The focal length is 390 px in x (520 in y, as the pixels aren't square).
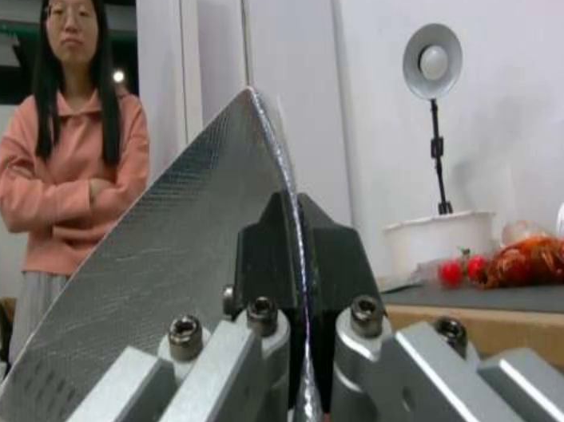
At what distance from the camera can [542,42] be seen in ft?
3.12

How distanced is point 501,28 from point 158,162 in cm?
111.6

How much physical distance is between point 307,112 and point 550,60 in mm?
866

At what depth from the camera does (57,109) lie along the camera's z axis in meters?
1.04

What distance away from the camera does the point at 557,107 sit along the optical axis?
92.6 cm

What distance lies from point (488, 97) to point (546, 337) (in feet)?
3.10

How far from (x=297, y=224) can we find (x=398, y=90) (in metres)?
1.39

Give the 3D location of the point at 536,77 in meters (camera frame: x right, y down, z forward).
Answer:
(0.610, -0.241, 0.966)

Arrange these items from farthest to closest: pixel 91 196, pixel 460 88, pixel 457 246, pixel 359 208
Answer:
pixel 359 208
pixel 460 88
pixel 91 196
pixel 457 246

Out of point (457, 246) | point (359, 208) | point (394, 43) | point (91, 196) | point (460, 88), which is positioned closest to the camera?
point (457, 246)

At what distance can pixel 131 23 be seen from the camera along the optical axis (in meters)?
4.20

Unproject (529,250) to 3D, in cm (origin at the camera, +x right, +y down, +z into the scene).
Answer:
(30.3, 3.7, 49.7)

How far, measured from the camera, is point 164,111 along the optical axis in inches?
53.76

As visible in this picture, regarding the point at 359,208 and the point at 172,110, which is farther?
the point at 359,208

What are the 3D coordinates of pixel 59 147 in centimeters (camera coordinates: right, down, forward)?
(-61.0, -12.9, 103.2)

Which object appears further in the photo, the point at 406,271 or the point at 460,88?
the point at 460,88

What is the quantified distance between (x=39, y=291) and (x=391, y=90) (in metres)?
1.23

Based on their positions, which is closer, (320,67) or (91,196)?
(91,196)

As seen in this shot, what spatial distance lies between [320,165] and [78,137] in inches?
36.88

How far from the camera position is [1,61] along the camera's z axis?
4808mm

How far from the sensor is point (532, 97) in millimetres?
977

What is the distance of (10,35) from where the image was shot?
4333mm

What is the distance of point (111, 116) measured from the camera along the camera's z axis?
108.8 centimetres
